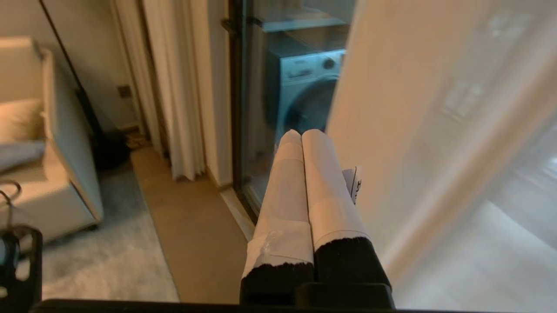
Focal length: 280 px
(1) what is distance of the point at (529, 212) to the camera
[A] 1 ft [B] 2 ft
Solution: A
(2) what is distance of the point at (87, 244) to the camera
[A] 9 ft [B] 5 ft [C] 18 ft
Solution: B
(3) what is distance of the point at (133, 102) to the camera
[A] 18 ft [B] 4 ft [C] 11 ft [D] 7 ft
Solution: D
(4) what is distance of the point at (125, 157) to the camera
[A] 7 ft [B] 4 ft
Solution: A
